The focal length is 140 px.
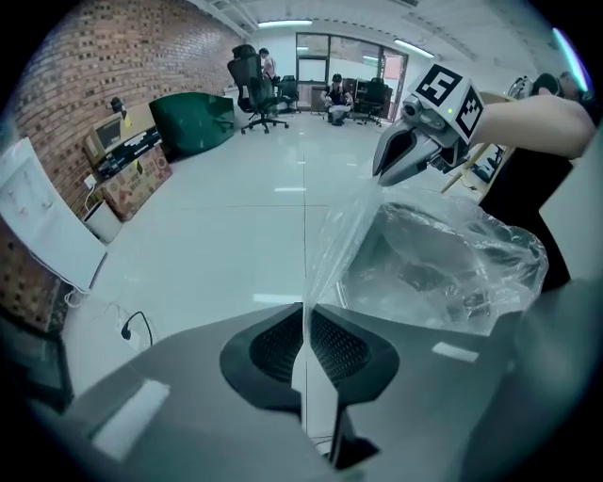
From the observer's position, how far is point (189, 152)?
1.24 m

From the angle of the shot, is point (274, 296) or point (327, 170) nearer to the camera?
point (274, 296)

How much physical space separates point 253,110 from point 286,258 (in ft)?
6.88

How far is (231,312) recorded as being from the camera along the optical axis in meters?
0.37

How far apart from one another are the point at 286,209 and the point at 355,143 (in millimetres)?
1418

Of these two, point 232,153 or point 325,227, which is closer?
point 325,227

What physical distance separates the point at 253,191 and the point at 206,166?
72.2cm

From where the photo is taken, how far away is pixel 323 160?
40.44 inches

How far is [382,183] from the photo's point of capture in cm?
19.2

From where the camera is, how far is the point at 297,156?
1065mm

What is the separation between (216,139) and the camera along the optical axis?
1.34 m

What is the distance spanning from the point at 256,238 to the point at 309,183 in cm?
46.9

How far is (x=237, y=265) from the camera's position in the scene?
0.47 meters

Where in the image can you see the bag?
(433, 263)

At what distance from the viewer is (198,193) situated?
0.75 meters

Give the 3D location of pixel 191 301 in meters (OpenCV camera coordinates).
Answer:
(-0.364, 0.213, 0.371)

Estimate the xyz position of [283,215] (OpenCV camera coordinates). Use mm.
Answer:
(-89, -97, 624)

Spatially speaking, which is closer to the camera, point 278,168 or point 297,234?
point 297,234
